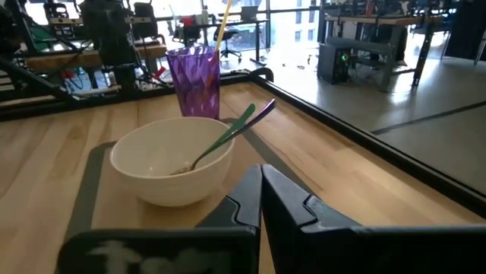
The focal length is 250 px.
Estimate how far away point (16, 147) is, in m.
0.469
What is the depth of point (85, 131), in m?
0.519
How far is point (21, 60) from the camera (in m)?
1.395
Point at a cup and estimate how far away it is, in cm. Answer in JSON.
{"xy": [193, 61], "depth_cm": 38.3}
